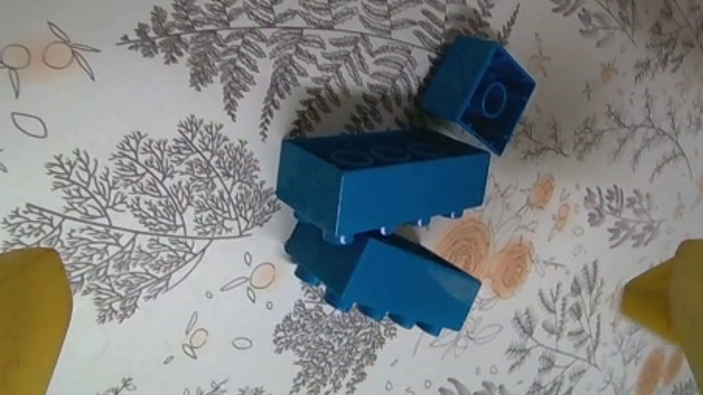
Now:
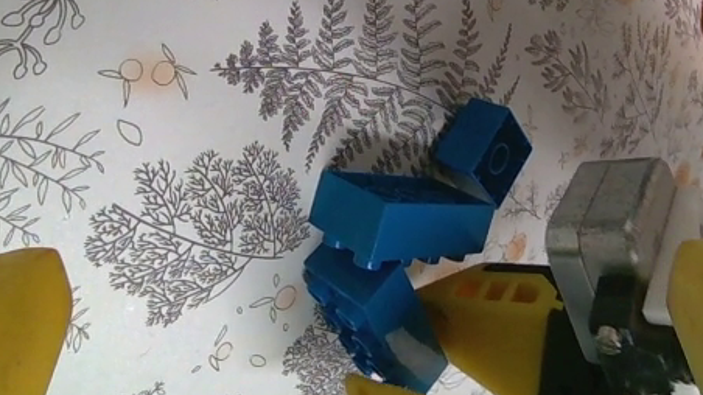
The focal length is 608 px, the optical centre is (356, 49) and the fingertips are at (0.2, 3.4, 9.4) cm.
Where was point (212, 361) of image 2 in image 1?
[186, 350]
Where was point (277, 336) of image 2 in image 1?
[261, 316]
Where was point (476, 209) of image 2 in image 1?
[468, 160]
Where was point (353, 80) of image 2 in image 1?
[304, 33]
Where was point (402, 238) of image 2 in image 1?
[376, 206]
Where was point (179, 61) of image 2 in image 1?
[75, 39]
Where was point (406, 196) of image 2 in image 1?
[383, 157]
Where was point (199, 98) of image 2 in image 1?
[110, 77]
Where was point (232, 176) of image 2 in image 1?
[170, 156]
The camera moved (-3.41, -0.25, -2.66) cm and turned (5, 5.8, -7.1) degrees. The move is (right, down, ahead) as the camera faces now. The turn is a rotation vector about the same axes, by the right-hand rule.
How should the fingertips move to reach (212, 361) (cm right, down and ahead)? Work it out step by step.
Match in image 1: (186, 350)
Lens distortion: small
Without the rotation = (186, 350) rotated by (-5, -5.8, 7.1) degrees = (64, 403)
Disparity in x = 64 - 212 = -148 px
Pixels from centre = 64 - 356 = -292 px
Depth = (focal length · move right - pixels from centre · move ahead) / disparity = (608 · (-3.41) - (-292) · (-2.66)) / (-148) = (-2073.28 - 776.72) / (-148) = -2850 / (-148) = 19.3 cm
Right of the camera = (x - centre x) · depth / focal length = (212 - 356) · 19.3 / 608 = -4.6 cm
Down from the camera = (y - centre y) · depth / focal length = (361 - 49) · 19.3 / 608 = 9.9 cm
Offset = (right, down, depth) - fingertips = (-4.6, 9.9, 19.3) - (0.2, 3.4, 9.4) = (-4.8, 6.5, 9.9) cm
Would closing now pinch that exact spot? no
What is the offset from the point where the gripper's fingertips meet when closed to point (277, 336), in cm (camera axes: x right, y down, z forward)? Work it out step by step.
Match in image 1: (261, 316)
Lens distortion: small
Without the rotation = (261, 316) rotated by (-5, -5.8, 7.1) degrees = (153, 371)
Disparity in x = 153 - 277 = -124 px
Pixels from centre = 153 - 356 = -203 px
Depth = (focal length · move right - pixels from centre · move ahead) / disparity = (608 · (-3.41) - (-203) · (-2.66)) / (-124) = (-2073.28 - 539.98) / (-124) = -2613.26 / (-124) = 21.1 cm
Right of the camera = (x - centre x) · depth / focal length = (277 - 356) · 21.1 / 608 = -2.7 cm
Down from the camera = (y - centre y) · depth / focal length = (336 - 49) · 21.1 / 608 = 10.0 cm
Offset = (right, down, depth) - fingertips = (-2.7, 10.0, 21.1) - (0.2, 3.4, 9.4) = (-2.9, 6.6, 11.7) cm
Would closing now pinch that exact spot? no
